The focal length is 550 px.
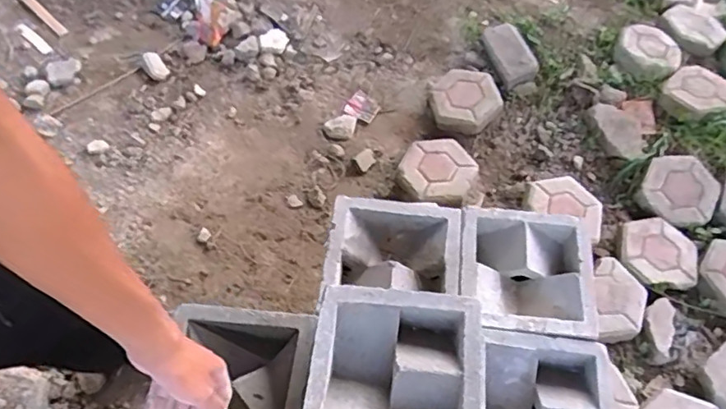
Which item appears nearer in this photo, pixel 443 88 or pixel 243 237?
pixel 243 237

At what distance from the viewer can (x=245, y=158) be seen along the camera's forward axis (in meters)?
1.58

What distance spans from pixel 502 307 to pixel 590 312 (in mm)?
128

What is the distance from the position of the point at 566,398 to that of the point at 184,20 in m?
1.58

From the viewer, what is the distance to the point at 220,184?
1502mm

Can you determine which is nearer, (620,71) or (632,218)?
(632,218)

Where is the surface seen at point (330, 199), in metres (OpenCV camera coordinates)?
(-0.086, -0.014, 1.498)

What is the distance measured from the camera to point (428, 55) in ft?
5.74

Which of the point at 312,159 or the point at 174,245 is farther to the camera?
the point at 312,159

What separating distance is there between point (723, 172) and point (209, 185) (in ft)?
4.73

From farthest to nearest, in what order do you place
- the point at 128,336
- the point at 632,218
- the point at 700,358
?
the point at 632,218 > the point at 700,358 > the point at 128,336

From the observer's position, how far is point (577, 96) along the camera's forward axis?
165.1 centimetres

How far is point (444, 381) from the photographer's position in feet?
2.03

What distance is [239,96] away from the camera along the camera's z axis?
1.66 meters

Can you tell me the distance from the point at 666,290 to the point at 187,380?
4.057 feet

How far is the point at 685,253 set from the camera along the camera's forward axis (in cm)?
138.5

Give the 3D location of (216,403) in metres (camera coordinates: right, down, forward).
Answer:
(-0.153, 0.209, 0.580)

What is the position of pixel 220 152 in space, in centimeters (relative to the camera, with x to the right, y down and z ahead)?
(-39.2, -14.3, 155.7)

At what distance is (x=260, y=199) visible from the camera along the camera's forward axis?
1.49 metres

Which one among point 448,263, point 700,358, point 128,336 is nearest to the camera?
point 128,336

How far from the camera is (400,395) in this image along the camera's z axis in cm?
63.2

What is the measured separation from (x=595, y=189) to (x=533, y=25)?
602 millimetres

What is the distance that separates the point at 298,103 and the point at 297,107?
19mm
